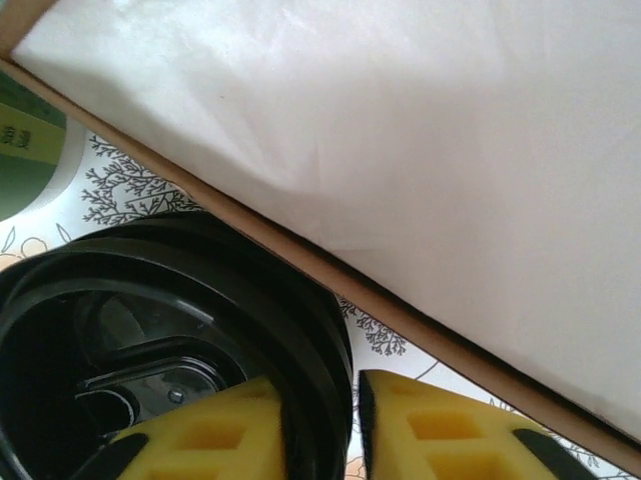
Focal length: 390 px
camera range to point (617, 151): 9.0 cm
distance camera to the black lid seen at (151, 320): 9.7 cm
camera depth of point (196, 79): 8.1 cm
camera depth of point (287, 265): 8.8 cm
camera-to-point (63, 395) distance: 9.8 cm
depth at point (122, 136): 8.1 cm
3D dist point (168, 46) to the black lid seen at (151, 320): 6.3 cm
